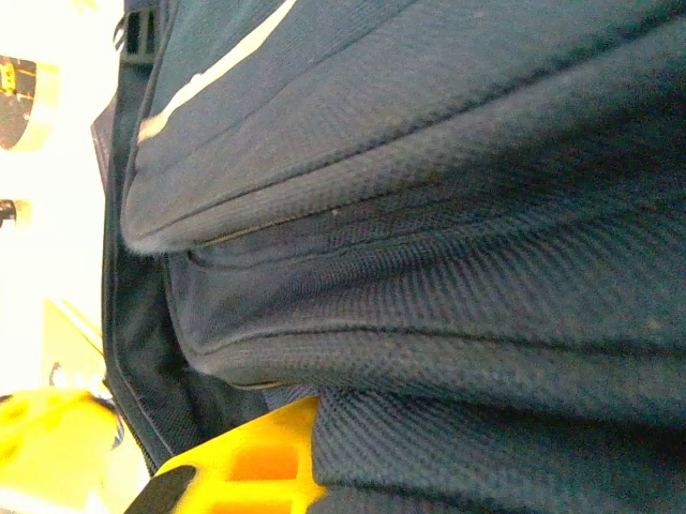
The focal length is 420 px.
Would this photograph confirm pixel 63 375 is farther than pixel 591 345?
Yes

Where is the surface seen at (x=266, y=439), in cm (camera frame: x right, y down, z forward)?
(-1.3, 3.1, 7.2)

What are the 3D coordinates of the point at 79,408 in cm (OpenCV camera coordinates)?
(-10.0, 5.6, 15.8)

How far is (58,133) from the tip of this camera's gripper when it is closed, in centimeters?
48.1

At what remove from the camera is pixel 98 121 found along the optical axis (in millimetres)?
373

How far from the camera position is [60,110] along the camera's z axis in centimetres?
42.8

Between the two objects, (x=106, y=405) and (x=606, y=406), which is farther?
(x=106, y=405)

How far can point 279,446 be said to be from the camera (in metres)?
0.07

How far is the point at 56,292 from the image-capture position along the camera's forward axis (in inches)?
17.91

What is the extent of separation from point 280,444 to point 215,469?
1.2 centimetres

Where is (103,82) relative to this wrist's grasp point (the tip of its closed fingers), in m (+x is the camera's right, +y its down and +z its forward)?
(-0.216, -0.196, 0.283)

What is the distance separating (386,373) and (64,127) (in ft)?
1.60

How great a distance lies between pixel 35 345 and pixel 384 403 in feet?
1.88

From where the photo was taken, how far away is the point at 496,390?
0.170 ft

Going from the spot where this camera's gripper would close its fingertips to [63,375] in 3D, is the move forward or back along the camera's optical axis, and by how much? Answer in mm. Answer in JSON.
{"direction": "forward", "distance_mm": 333}

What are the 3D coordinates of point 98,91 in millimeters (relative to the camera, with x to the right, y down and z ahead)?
(-224, -155, 382)

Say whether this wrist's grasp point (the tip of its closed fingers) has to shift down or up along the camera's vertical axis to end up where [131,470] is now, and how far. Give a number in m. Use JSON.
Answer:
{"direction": "down", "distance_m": 0.151}

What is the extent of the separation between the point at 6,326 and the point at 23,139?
0.26m

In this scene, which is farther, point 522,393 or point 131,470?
point 131,470

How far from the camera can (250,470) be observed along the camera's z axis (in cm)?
6.7

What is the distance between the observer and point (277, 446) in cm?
7.0

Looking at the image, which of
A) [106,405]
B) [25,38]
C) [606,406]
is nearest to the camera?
[606,406]

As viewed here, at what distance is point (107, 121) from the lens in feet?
1.16

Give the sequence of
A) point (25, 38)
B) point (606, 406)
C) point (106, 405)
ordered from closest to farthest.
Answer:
point (606, 406) < point (106, 405) < point (25, 38)

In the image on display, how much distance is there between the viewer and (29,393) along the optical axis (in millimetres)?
170

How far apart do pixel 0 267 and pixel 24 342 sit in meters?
0.11

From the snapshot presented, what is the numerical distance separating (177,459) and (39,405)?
13.5 centimetres
